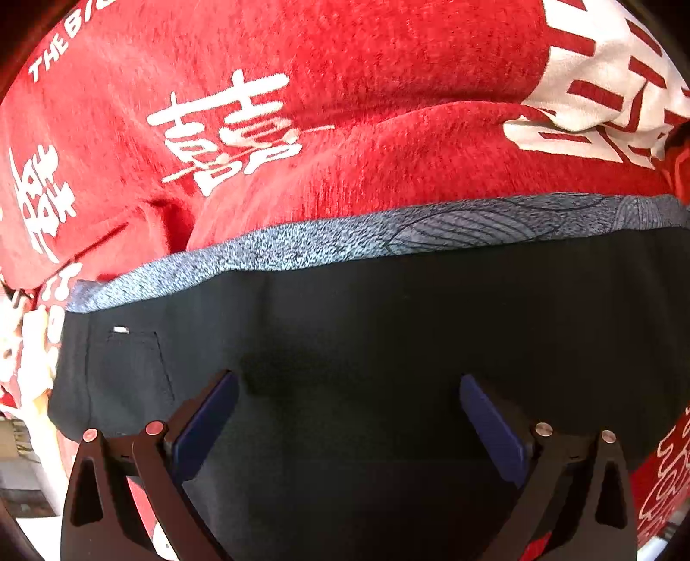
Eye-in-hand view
Checking the white tag seen at <121, 330> against the grey patterned strip seen at <388, 235>, the farther from the camera turns out to be the white tag.
The estimated distance from the grey patterned strip seen at <388, 235> to the white tag seen at <121, 330> is 22.9 cm.
The black pants seen at <388, 345> and the red blanket seen at <388, 108> sit about 19.2 cm from each other.
Measured point to point, the spot at <329, 474> and the spot at <198, 431> are 6.7 cm apart.
The camera's distance to the black pants seen at <388, 345> comes out to 12.2 cm.
From where the picture was taken, the red blanket seen at <388, 108> is about 18.4 cm away.
In this photo, of the spot at <322, 201> and the spot at <409, 310>, the more distant one is the spot at <322, 201>.
